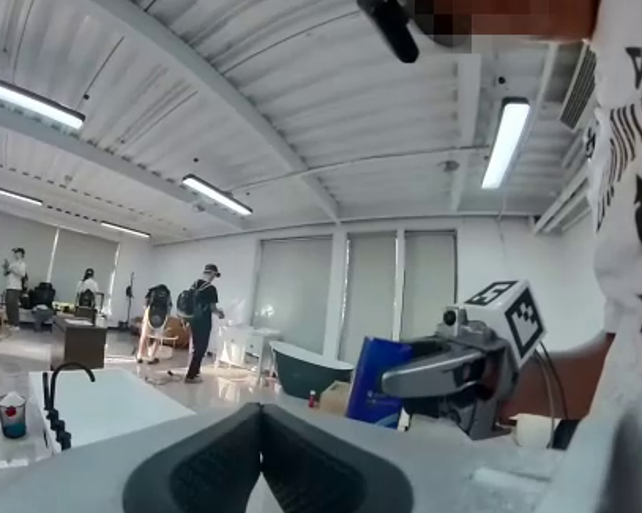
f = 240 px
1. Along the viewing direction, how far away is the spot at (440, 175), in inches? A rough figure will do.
119 in
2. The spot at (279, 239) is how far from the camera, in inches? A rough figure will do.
188 in
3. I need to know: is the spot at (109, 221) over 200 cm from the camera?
yes
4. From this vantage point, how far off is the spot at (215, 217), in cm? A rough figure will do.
417 cm
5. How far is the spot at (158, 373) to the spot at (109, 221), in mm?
4004 mm
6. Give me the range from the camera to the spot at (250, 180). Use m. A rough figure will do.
3.35 m
